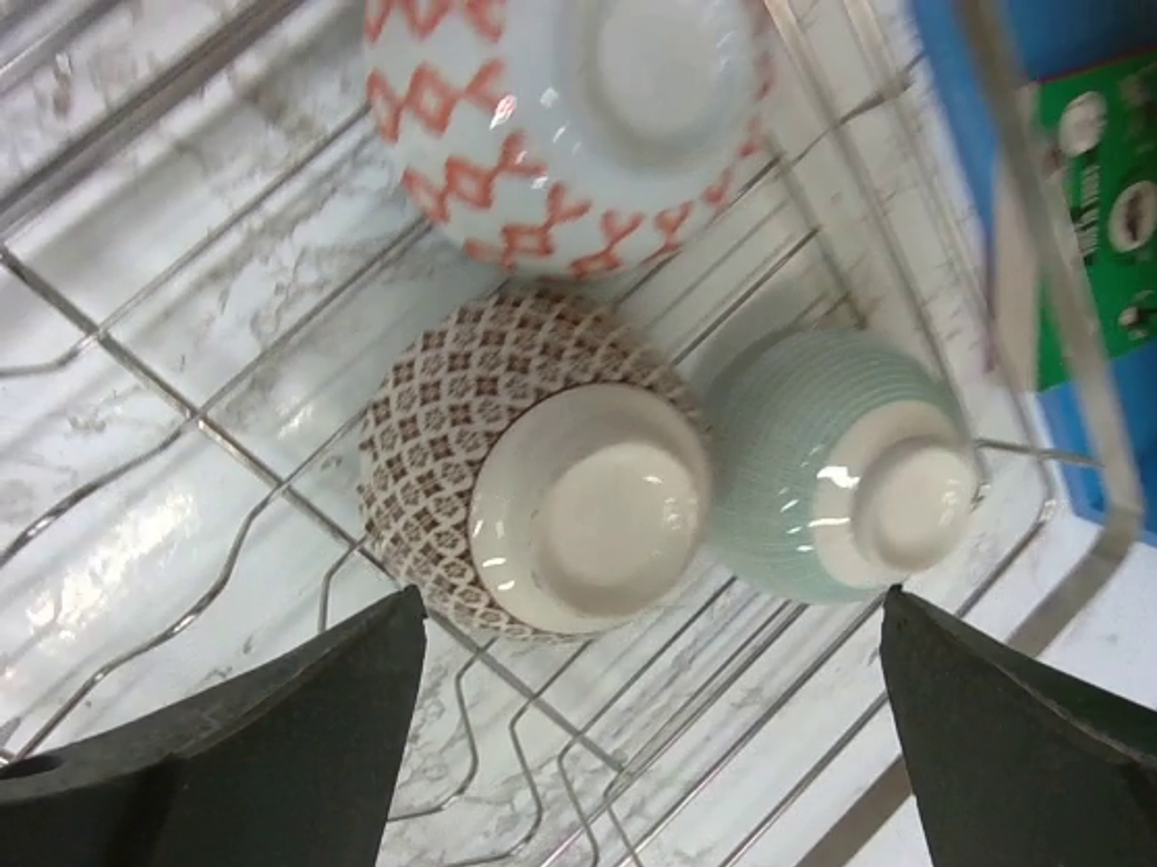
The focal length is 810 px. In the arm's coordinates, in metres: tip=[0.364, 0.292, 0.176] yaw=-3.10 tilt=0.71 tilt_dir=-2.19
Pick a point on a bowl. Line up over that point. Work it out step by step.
Bowl: pixel (573, 135)
Spot straight below the gripper: (520, 500)
Error right in the image ≈ 0.021 m
Error up in the image ≈ 0.088 m
Image right, in the arm's axes = (cos(yaw), sin(yaw)) = (cos(-3.10), sin(-3.10)) = (-0.999, -0.042)
Image up, in the arm's axes = (-sin(yaw), cos(yaw)) = (0.042, -0.999)
Move = error right × image right + error up × image up = 0.021 × (-0.999, -0.042) + 0.088 × (0.042, -0.999) = (-0.017, -0.089) m
New position = tip + move = (0.364, 0.292) + (-0.017, -0.089) = (0.347, 0.203) m
Distance to move = √((-0.017)² + (-0.089)²) = 0.091 m
Already lined up (within 0.02 m)? 0.091 ≥ 0.02, so no
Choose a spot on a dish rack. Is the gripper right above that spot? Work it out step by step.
Dish rack: pixel (222, 268)
Spot straight below the gripper: (520, 500)
Error right in the image ≈ -0.059 m
Error up in the image ≈ 0.056 m
Image right, in the arm's axes = (cos(yaw), sin(yaw)) = (cos(-3.10), sin(-3.10)) = (-0.999, -0.042)
Image up, in the arm's axes = (-sin(yaw), cos(yaw)) = (0.042, -0.999)
Move = error right × image right + error up × image up = -0.059 × (-0.999, -0.042) + 0.056 × (0.042, -0.999) = (0.061, -0.053) m
New position = tip + move = (0.364, 0.292) + (0.061, -0.053) = (0.425, 0.239) m
Distance to move = √(0.061² + (-0.053)²) = 0.081 m
Lined up (within 0.02 m)? 0.081 ≥ 0.02, so no
